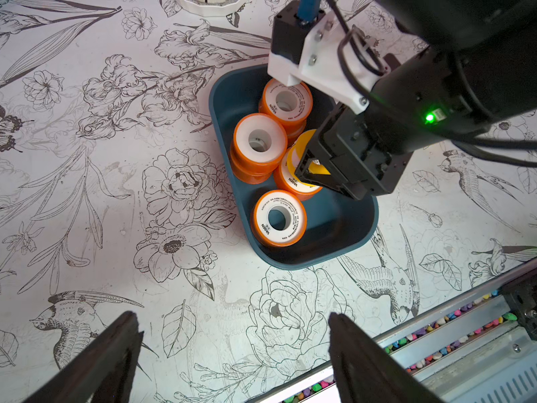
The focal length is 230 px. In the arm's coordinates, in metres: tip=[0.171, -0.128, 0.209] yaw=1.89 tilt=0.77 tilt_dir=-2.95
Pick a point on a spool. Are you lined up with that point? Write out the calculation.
Spool: pixel (274, 235)
Going straight down, the gripper lands at: (216, 289)
Error right in the picture ≈ 0.071 m
Error up in the picture ≈ 0.061 m
Picture right, in the arm's axes = (cos(yaw), sin(yaw)) = (cos(1.89), sin(1.89)) = (-0.314, 0.949)
Picture up, in the arm's axes = (-sin(yaw), cos(yaw)) = (-0.949, -0.314)
Move = error right × picture right + error up × picture up = 0.071 × (-0.314, 0.949) + 0.061 × (-0.949, -0.314) = (-0.080, 0.048) m
Goal = tip + move = (0.171, -0.128) + (-0.080, 0.048) = (0.091, -0.080) m
Length of the move = √((-0.080)² + 0.048²) = 0.093 m
Lined up (within 0.02 m)? 0.093 ≥ 0.02, so no
